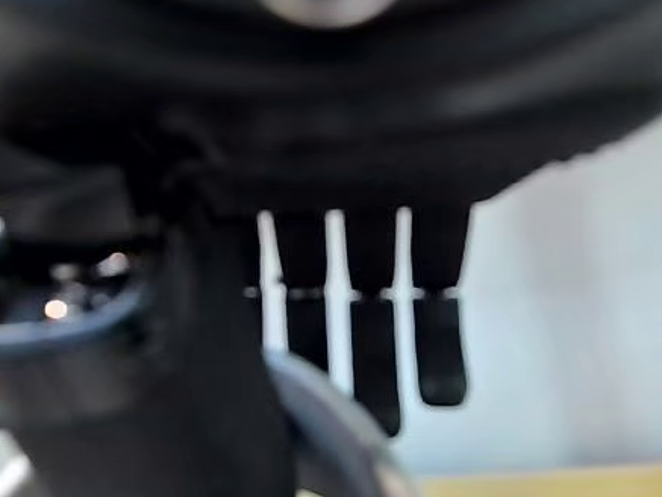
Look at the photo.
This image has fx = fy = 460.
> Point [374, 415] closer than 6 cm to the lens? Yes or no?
No
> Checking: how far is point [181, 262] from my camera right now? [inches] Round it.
2 in or so.
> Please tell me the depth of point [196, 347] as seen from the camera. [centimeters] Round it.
Around 6 cm.
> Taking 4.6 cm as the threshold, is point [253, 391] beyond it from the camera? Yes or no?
Yes
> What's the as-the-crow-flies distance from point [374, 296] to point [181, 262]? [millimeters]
It's about 84 mm.
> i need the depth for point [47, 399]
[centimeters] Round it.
Point [47, 399] sits about 5 cm away.
